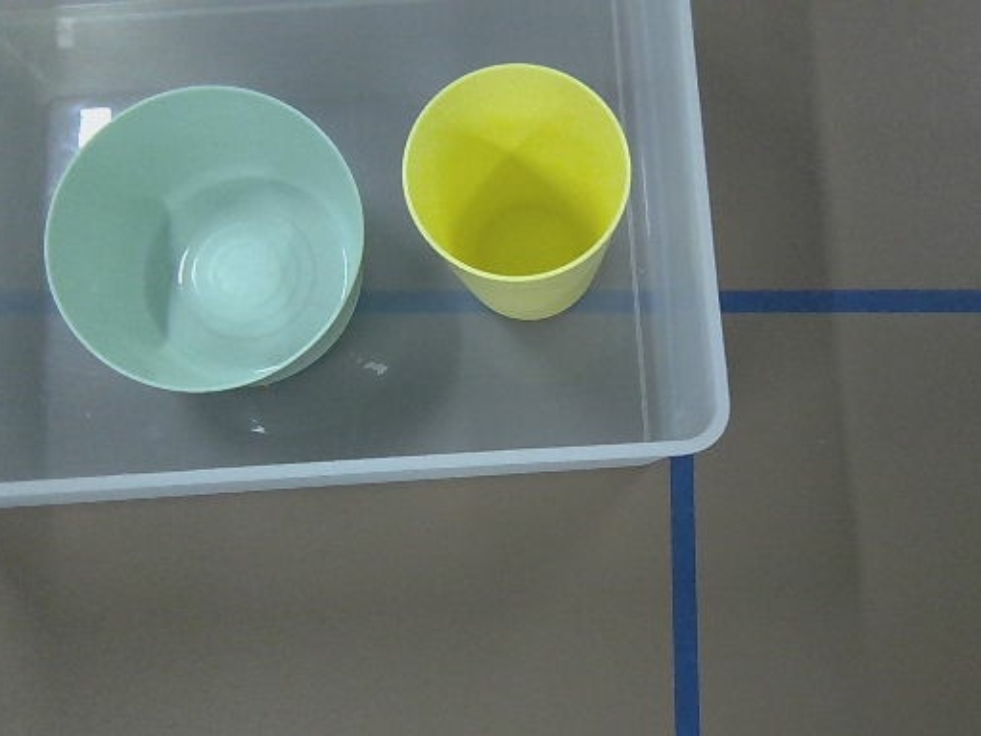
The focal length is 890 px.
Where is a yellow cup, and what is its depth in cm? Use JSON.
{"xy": [518, 188], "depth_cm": 37.2}
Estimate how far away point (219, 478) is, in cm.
26.9
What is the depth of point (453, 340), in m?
0.379
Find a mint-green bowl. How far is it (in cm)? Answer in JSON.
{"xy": [205, 236], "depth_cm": 38.2}
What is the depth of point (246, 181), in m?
0.385
